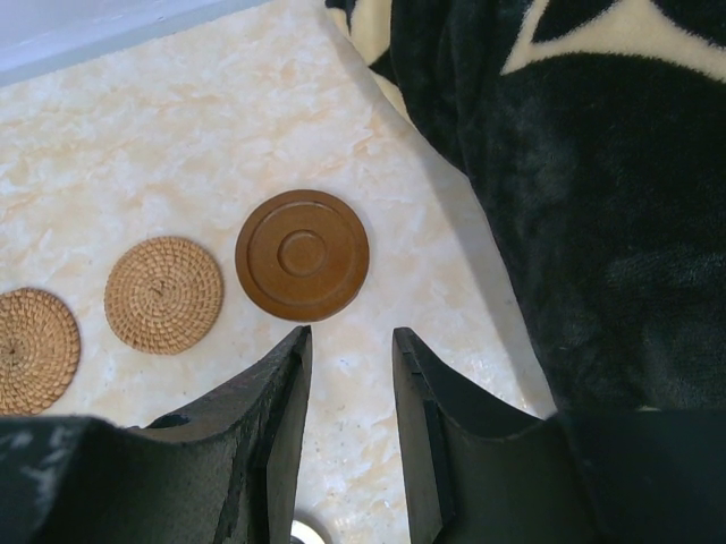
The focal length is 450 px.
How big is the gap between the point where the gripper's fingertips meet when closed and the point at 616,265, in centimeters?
13.8

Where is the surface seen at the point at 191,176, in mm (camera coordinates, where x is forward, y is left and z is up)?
(388, 150, 87)

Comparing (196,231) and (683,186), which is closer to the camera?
(683,186)

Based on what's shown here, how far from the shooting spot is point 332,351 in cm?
35.1

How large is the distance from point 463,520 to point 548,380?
274 mm

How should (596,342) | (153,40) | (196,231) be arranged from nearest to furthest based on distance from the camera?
(596,342) < (196,231) < (153,40)

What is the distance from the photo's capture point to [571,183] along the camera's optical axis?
0.723 feet

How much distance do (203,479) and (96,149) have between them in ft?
1.425

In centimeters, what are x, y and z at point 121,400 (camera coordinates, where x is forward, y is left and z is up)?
(35.0, 19.1, -9.9)

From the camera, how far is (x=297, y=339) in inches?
5.11

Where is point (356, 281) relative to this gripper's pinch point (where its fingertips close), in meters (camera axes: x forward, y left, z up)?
(0.204, 0.001, 0.015)

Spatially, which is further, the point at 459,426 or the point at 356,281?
the point at 356,281

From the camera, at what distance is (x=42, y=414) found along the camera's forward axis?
13.73 inches

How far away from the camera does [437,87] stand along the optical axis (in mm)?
314

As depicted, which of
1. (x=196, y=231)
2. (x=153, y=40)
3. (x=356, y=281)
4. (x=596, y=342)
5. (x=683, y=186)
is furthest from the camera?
(x=153, y=40)

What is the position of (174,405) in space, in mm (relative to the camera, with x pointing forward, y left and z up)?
(348, 149, -102)

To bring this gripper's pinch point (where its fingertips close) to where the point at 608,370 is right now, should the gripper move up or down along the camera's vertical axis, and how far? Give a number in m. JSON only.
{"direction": "down", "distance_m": 0.031}

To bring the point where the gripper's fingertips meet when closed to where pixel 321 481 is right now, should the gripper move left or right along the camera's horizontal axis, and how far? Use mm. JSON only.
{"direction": "left", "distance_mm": 27}

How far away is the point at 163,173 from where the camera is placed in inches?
15.34

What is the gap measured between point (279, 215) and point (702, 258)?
0.283m

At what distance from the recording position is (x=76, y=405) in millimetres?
351

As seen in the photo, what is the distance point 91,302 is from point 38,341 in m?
0.051

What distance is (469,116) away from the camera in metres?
0.286

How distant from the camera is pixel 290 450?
0.352 ft

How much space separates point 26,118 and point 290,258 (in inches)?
11.40

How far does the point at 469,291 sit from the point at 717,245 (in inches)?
7.70

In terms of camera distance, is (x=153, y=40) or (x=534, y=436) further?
(x=153, y=40)
